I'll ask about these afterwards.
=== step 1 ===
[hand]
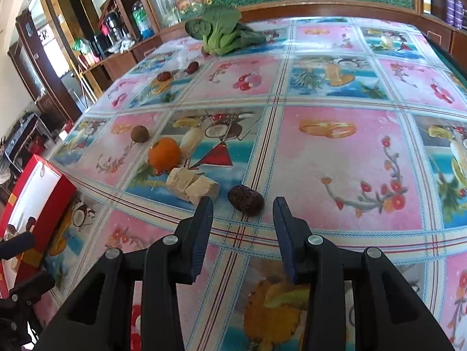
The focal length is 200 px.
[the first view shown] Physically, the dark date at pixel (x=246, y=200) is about 26 mm in length.
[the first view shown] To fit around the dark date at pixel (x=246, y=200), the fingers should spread 18 mm.
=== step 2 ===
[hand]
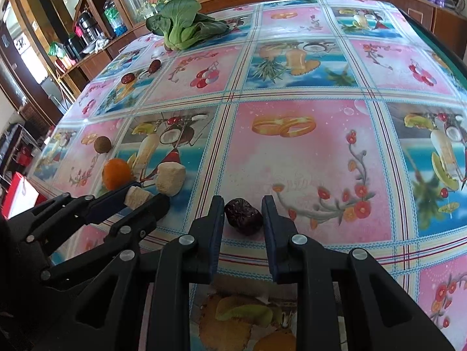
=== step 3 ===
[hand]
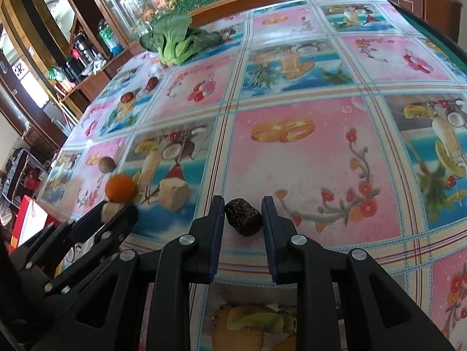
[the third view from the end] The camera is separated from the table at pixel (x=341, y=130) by 168 mm.
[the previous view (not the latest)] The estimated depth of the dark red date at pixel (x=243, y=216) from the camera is 114 mm.
